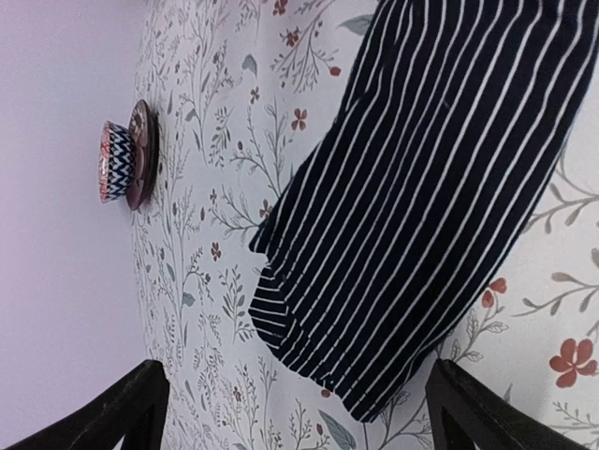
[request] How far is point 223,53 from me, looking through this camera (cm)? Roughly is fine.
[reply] 25
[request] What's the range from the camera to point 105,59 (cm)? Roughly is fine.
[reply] 48
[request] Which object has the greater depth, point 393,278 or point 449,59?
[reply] point 393,278
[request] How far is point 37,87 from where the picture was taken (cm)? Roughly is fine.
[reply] 40
